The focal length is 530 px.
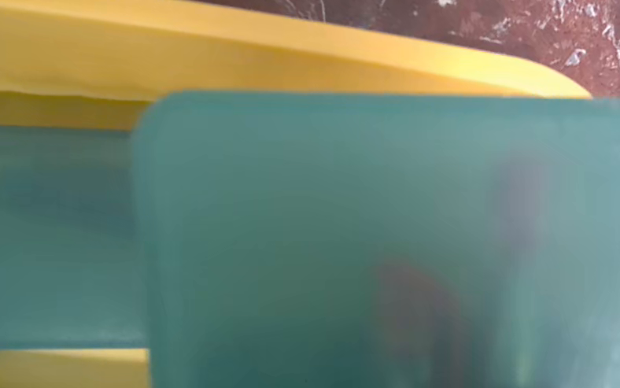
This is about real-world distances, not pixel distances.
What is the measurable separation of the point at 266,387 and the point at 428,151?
1.34 inches

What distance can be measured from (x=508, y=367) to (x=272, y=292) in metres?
0.032

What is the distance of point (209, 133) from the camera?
0.213 feet

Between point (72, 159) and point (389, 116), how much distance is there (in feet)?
0.487

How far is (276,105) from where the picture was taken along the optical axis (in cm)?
6.5

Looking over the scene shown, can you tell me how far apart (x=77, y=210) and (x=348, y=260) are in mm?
144

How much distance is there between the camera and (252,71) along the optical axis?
0.528 ft

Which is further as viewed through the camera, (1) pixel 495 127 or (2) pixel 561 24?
(2) pixel 561 24

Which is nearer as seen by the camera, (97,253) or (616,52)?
(97,253)

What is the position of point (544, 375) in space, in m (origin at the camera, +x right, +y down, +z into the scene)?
(0.031, 0.022, 0.063)

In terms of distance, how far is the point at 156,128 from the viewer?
66 mm

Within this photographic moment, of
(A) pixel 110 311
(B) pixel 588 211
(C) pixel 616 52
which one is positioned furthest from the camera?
(C) pixel 616 52

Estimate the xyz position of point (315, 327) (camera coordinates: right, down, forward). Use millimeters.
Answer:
(1, 16, 65)

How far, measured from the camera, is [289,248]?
6.5 cm

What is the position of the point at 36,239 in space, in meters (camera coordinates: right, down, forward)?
(-0.084, 0.015, 0.186)

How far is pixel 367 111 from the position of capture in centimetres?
6.3

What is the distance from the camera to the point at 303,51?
145 millimetres

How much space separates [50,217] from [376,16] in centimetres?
13.5

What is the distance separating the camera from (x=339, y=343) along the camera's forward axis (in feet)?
0.214

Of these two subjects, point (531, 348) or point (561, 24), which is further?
point (561, 24)

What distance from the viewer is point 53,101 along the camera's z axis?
20.2 centimetres

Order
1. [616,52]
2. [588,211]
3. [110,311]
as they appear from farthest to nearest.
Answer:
[616,52] > [110,311] > [588,211]

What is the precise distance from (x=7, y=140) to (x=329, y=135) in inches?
6.13
